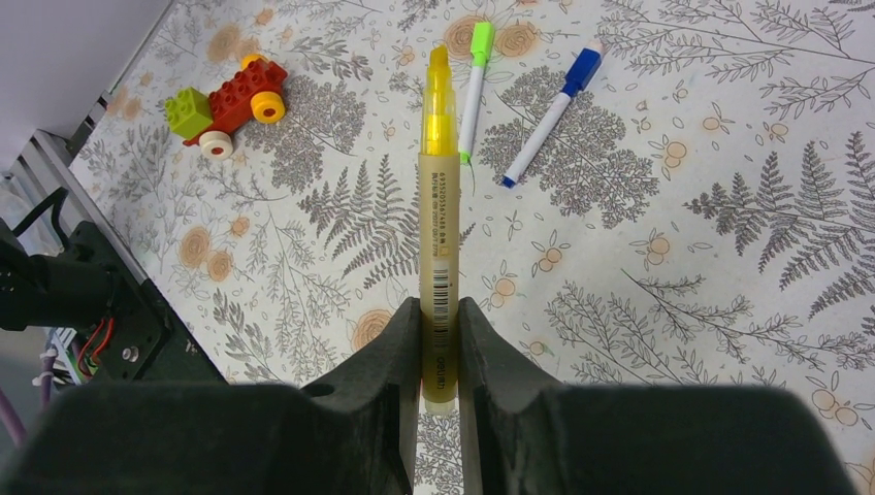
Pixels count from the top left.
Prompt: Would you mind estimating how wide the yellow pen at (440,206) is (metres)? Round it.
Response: That'd be about 0.01 metres.

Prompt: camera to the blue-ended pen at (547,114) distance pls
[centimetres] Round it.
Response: Depth: 29 centimetres.

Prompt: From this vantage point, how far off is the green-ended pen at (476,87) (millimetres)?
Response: Looks like 322 millimetres.

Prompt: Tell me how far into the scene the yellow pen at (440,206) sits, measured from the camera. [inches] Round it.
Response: About 5 inches.

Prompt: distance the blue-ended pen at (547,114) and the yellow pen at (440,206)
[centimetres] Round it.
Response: Around 21 centimetres.

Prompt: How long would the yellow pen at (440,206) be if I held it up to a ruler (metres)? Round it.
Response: Roughly 0.10 metres.

